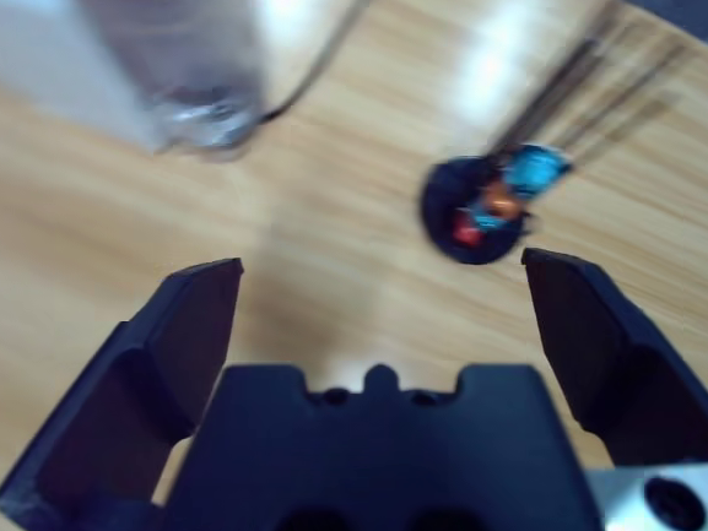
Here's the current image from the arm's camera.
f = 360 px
**Find the real distance, not the image one, between pixel column 623, row 7 and pixel column 573, row 115. Roughly is fine.**
19 cm

**Less than 24 cm from the camera: is that where pixel column 674, row 288 is? True or false?**
False

**Find the depth of pixel column 554, row 133. Roughly is fine.**
38 cm

**How far away does pixel column 34, row 54 sit from the point where this was shot? Roughly is fine.**
25 cm

**Measure how far pixel column 554, row 133 and pixel column 636, row 296 are from each other. Roughly is fine.**
19 cm

